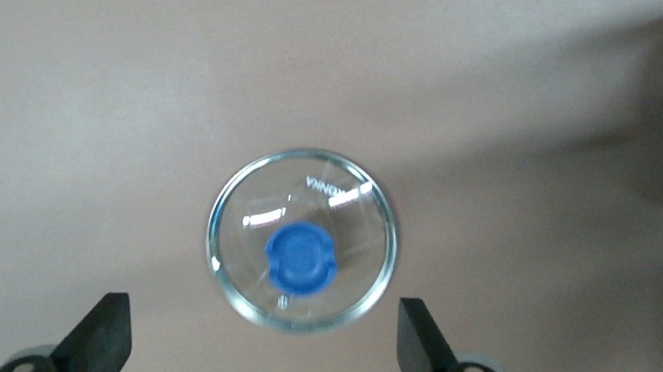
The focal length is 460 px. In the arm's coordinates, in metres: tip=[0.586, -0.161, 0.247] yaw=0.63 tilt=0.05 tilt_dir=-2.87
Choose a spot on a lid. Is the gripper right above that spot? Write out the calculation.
Lid: pixel (302, 241)
Spot straight below the gripper: (294, 199)
Error right in the picture ≈ 0.008 m
Error up in the picture ≈ -0.027 m
Picture right, in the arm's axes = (cos(yaw), sin(yaw)) = (cos(0.63), sin(0.63)) = (0.808, 0.589)
Picture up, in the arm's axes = (-sin(yaw), cos(yaw)) = (-0.589, 0.808)
Move = error right · picture right + error up · picture up = 0.008 · (0.808, 0.589) + (-0.027) · (-0.589, 0.808) = (0.022, -0.017) m
New position = tip + move = (0.586, -0.161) + (0.022, -0.017) = (0.608, -0.178) m
Distance to move = √(0.022² + (-0.017)²) = 0.028 m
Lined up (within 0.02 m)? 0.028 ≥ 0.02, so no
